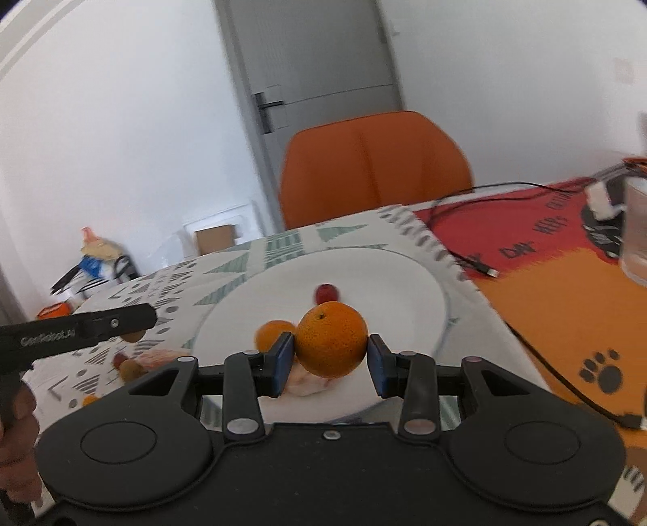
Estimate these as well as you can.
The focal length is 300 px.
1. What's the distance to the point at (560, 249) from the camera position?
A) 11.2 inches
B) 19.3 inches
A
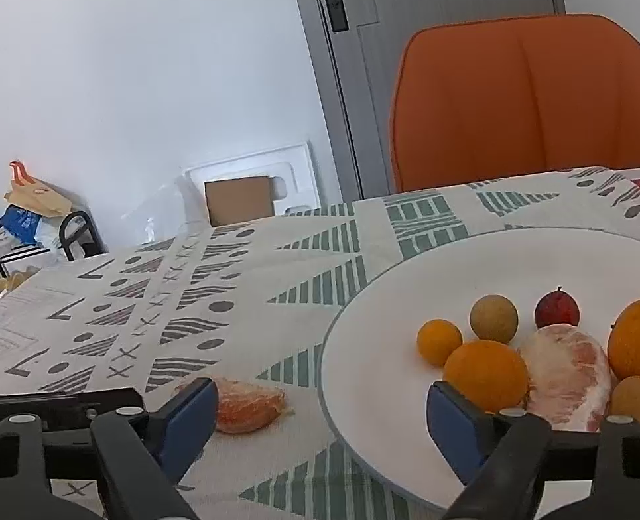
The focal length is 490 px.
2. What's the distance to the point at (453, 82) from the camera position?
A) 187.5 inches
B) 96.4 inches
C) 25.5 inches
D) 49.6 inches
C
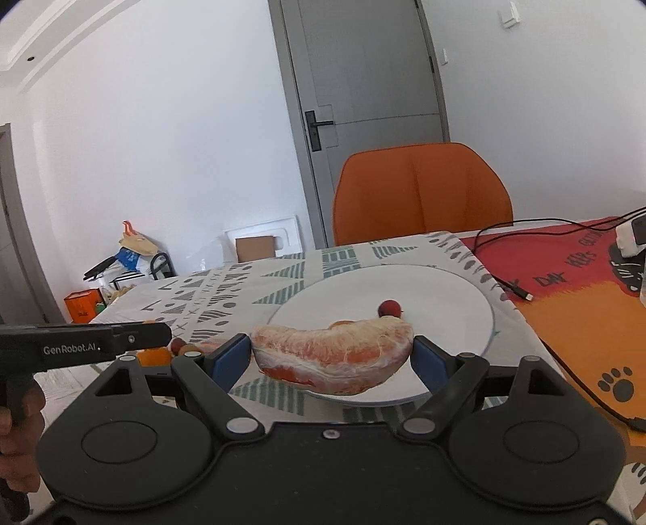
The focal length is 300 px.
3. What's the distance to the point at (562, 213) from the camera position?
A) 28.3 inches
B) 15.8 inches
A
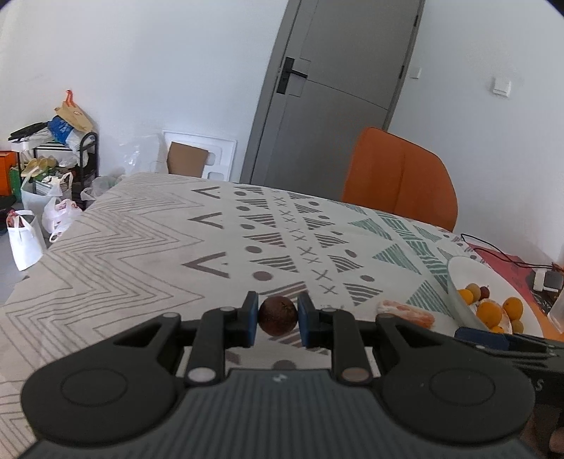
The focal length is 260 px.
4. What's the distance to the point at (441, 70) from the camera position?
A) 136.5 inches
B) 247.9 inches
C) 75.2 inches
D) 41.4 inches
D
